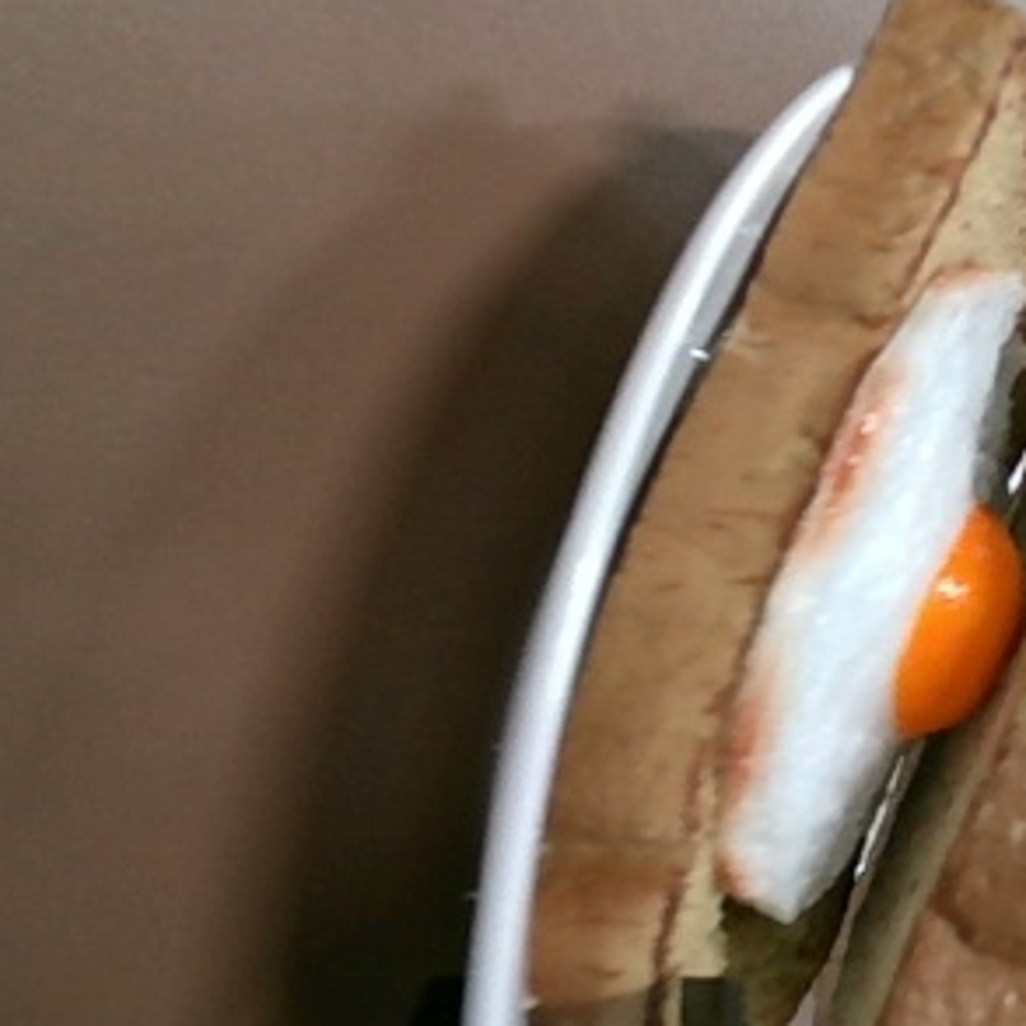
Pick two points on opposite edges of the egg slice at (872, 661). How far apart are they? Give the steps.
Actual size ≈ 8.9 cm
Endpoints: (768, 915), (1024, 294)
Size in pixels = √((1024 − 768)² + (915 − 294)²) = 672 px
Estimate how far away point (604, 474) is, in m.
0.132
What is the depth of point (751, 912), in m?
0.176
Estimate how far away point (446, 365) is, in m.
0.157
